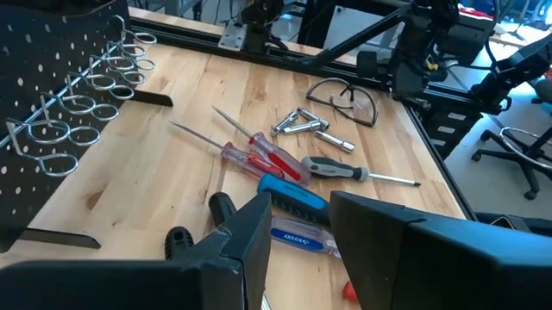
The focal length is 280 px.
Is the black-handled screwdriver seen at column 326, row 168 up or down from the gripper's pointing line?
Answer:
It's down in the gripper's frame.
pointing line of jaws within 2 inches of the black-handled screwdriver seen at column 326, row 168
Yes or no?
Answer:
No
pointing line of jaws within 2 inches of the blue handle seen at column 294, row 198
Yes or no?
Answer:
No
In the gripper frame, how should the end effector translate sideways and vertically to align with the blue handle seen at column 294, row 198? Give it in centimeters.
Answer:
It's 0.9 centimeters to the right and 10.8 centimeters down in the gripper's frame.
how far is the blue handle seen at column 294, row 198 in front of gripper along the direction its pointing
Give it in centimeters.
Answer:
20.7 centimeters or so.
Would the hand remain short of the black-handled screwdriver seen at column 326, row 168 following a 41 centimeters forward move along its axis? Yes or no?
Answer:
No
